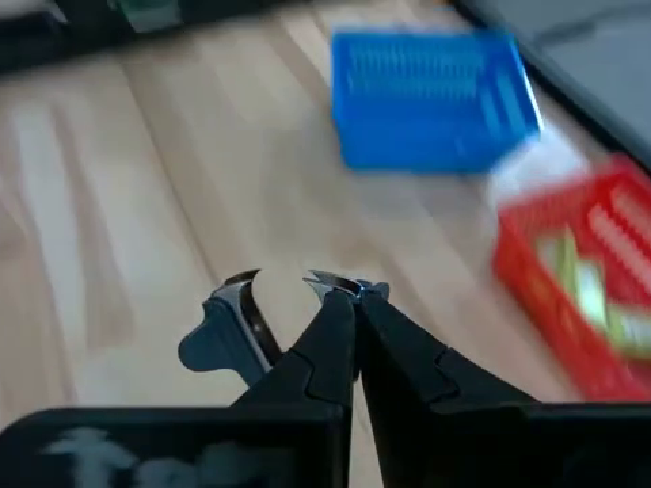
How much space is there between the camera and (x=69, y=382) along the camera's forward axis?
0.26 m

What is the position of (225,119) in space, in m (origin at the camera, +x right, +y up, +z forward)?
(-0.086, 0.106, 0.378)

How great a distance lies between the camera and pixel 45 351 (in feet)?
0.88

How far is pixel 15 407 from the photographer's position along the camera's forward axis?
0.25 metres

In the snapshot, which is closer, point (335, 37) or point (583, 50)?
point (335, 37)

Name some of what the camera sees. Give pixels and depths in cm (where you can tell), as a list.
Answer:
- stapler remover [229, 332]
- blue basket [434, 99]: 40.1 cm

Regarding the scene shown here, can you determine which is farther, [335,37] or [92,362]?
[335,37]

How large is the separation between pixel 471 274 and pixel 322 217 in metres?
0.12

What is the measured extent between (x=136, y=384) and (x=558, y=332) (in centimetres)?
26.1

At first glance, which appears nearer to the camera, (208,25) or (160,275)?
(160,275)

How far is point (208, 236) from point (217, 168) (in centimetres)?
6.3

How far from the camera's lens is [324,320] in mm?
88

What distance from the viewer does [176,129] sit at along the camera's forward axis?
369mm

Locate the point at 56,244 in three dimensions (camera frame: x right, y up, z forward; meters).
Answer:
(-0.189, 0.000, 0.307)

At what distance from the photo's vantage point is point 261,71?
0.41 m

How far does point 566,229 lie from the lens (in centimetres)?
33.2

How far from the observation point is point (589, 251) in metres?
0.33

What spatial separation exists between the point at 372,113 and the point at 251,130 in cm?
10.8
